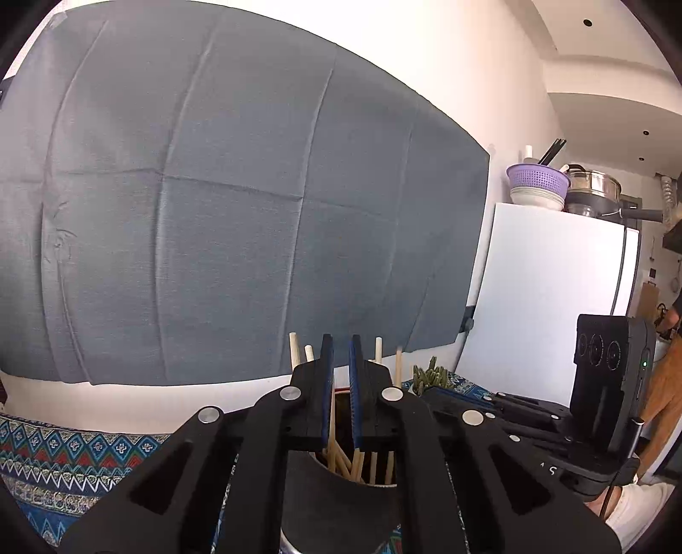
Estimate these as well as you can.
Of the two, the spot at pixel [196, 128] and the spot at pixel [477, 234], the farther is the spot at pixel [477, 234].
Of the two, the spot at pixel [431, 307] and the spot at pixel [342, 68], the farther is the spot at pixel [431, 307].
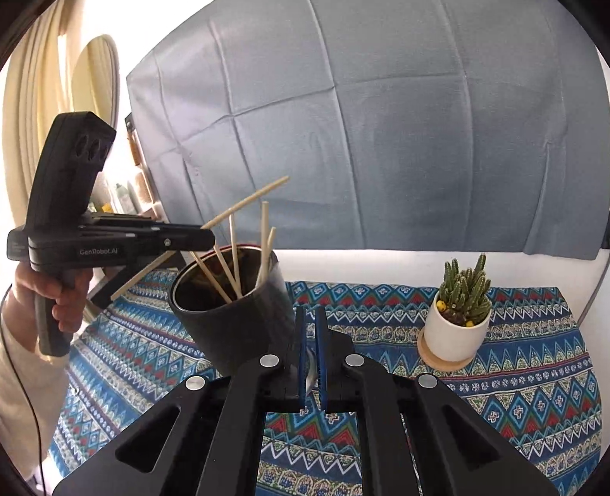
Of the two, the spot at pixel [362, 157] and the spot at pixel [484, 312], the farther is the spot at pixel [362, 157].
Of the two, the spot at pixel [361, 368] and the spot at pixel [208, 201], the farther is the spot at pixel [208, 201].
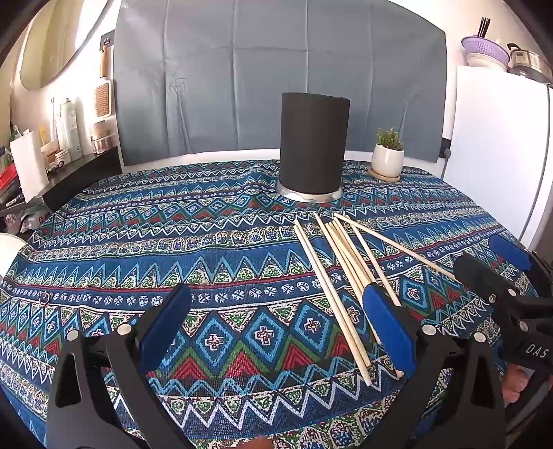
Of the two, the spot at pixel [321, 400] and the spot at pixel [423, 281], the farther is the spot at pixel [423, 281].
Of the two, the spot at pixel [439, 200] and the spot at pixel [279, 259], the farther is the spot at pixel [439, 200].
